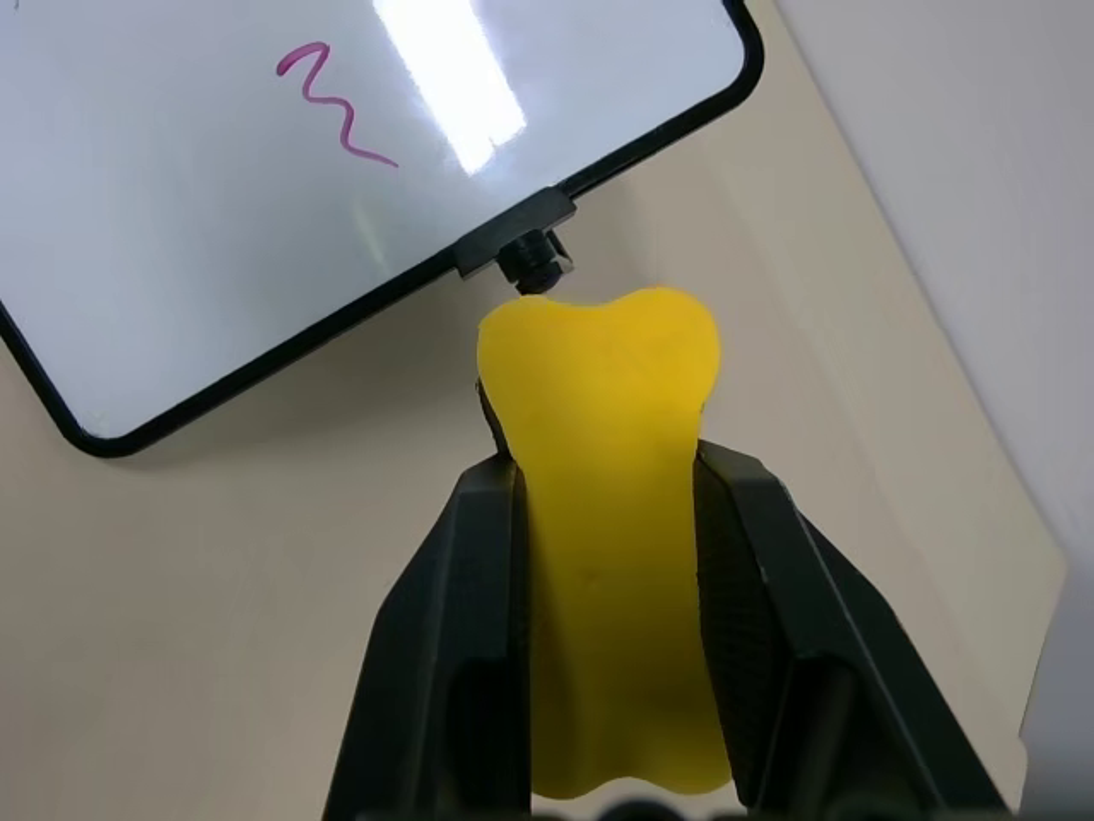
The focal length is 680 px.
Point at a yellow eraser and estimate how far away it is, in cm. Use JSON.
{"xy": [597, 478], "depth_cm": 8.9}
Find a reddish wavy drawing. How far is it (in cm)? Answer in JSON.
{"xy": [349, 115], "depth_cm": 15.9}
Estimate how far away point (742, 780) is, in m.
0.075
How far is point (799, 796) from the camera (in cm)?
6.7
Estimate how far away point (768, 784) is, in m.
0.069
